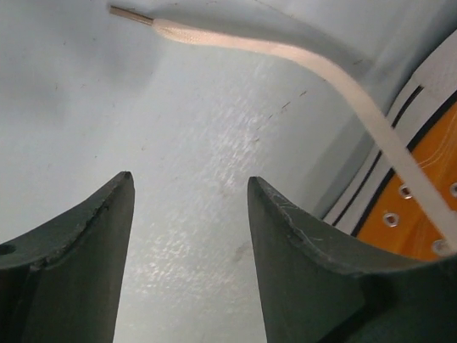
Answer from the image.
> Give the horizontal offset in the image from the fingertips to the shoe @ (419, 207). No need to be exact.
13 centimeters right
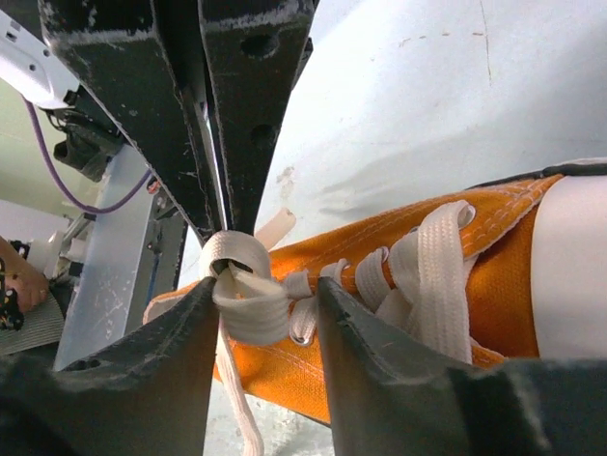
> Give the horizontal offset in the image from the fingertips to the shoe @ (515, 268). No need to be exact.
6 centimeters right
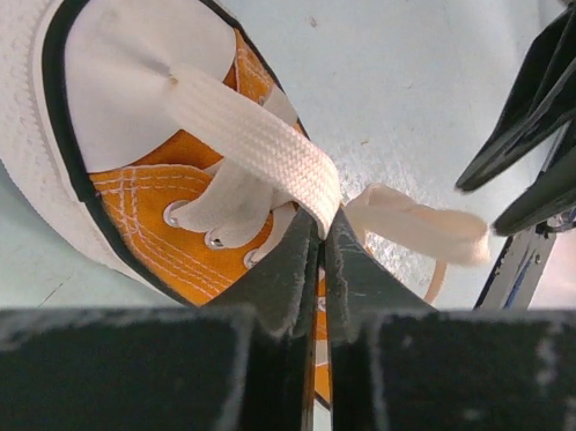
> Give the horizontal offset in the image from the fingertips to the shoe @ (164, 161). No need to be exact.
4 centimeters left
